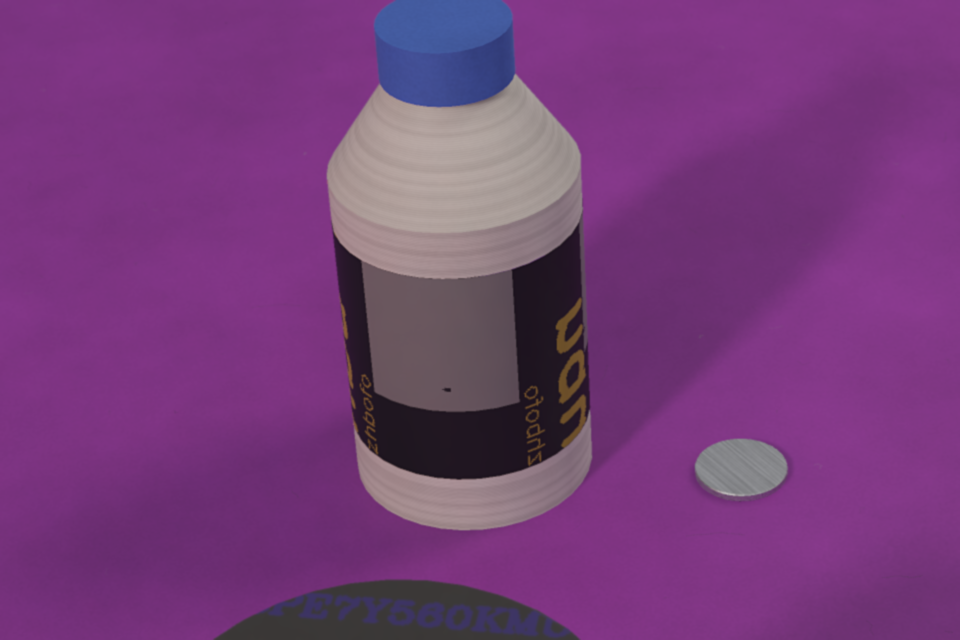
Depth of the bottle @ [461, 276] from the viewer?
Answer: Approximately 52.3 cm
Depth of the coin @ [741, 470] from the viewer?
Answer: Approximately 57.3 cm
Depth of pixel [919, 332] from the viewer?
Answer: Approximately 61.9 cm
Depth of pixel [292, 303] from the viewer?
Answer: Approximately 64.6 cm
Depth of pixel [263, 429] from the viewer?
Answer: Approximately 60.0 cm
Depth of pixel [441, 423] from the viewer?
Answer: Approximately 54.6 cm
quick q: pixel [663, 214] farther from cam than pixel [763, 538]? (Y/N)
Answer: Y
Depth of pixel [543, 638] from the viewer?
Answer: Approximately 35.3 cm
